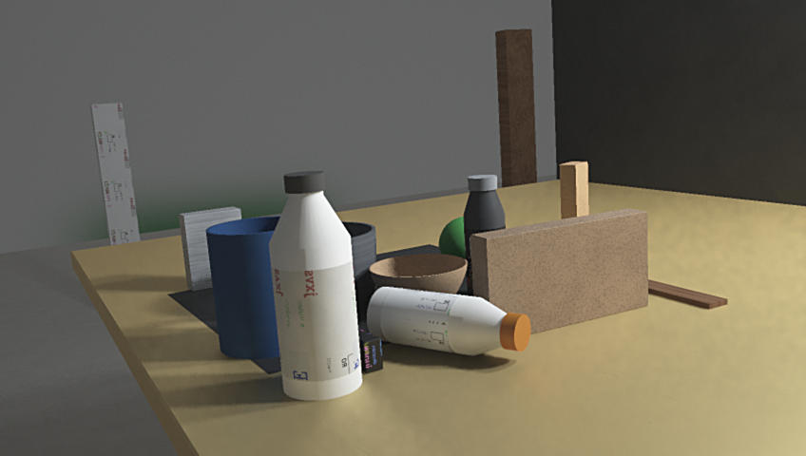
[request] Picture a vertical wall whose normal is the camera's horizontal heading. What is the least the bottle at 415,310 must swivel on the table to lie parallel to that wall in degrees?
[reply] 35°
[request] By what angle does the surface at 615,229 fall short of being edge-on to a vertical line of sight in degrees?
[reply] 0°
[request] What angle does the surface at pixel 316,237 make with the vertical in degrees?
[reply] 28°
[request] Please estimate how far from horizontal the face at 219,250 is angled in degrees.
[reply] 90°
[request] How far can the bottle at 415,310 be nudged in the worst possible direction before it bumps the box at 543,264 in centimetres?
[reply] 0.3 cm
